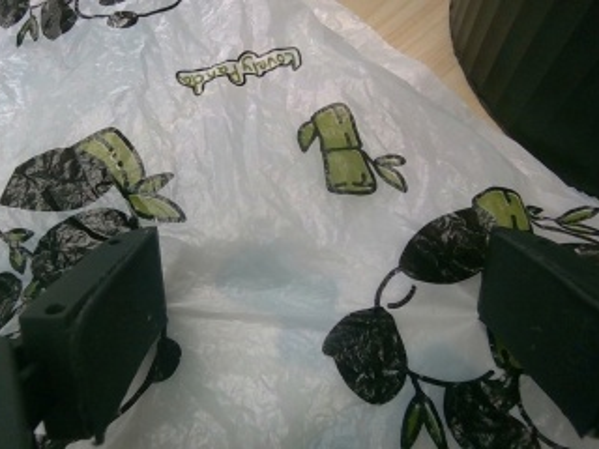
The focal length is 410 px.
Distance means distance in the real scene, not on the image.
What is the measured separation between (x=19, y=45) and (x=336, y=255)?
0.17 meters

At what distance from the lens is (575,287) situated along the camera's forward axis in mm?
75

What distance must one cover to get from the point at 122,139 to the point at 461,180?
125 millimetres

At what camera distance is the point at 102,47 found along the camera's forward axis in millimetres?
170

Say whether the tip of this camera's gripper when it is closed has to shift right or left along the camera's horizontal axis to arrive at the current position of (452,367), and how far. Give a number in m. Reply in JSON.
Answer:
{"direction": "right", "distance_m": 0.036}

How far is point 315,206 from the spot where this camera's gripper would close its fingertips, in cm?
3.0

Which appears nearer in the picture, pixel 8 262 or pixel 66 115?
pixel 8 262

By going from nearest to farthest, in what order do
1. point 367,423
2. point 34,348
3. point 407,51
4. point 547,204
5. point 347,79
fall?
point 34,348 → point 367,423 → point 547,204 → point 347,79 → point 407,51

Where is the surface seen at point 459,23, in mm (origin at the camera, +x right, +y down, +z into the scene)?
(73, -93, 189)

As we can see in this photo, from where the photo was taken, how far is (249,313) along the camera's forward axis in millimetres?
127

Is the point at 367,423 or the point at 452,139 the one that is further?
the point at 452,139

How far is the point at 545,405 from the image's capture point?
96mm

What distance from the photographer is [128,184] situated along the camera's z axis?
5.60 inches

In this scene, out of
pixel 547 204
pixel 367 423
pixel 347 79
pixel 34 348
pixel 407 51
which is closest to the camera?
pixel 34 348

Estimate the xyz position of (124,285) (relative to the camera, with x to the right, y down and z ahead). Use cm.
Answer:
(-3.4, 1.2, 7.6)

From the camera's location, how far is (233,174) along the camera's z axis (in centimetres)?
14.5

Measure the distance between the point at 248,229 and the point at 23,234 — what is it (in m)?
0.08

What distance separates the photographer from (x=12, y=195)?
0.14m

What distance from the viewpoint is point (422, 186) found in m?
0.14

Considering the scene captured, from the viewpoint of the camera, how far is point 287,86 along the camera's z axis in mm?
163

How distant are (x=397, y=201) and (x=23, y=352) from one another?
0.12 meters

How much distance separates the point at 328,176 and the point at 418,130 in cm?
3.9

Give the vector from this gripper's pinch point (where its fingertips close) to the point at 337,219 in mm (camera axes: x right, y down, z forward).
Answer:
(8, -9, 26)

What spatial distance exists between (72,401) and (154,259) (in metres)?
0.04

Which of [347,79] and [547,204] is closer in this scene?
[547,204]

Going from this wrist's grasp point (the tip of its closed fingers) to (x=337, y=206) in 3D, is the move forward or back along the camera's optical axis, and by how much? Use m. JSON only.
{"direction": "forward", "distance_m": 0.028}

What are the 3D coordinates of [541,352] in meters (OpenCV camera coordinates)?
(0.048, 0.026, 0.082)
